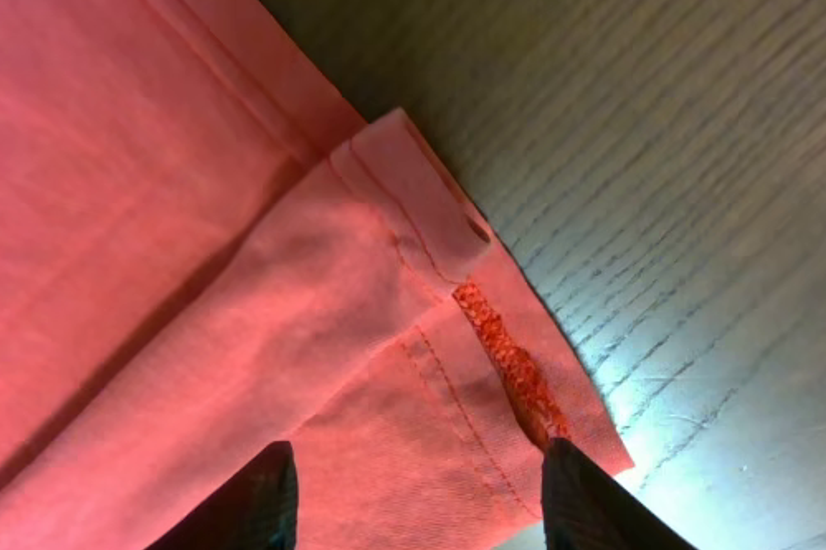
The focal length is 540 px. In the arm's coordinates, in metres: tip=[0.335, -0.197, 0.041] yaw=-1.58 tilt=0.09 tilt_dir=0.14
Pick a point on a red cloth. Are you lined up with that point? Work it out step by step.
Red cloth: at (187, 253)
Where the gripper would land: (419, 352)
Error right in the image: about -0.059 m
Error up in the image: about 0.027 m
Image right, in the arm's axes = (cos(yaw), sin(yaw)) = (cos(-1.58), sin(-1.58)) = (-0.009, -1.000)
Image up, in the arm's axes = (-sin(yaw), cos(yaw)) = (1.000, -0.009)
Move = error right * image right + error up * image up = -0.059 * (-0.009, -1.000) + 0.027 * (1.000, -0.009) = (0.028, 0.059) m
Goal = tip + move = (0.335, -0.197) + (0.028, 0.059) = (0.363, -0.138) m
Distance to move = sqrt(0.028^2 + 0.059^2) = 0.065 m
Lined up (within 0.02 m)? 0.065 >= 0.02, so no
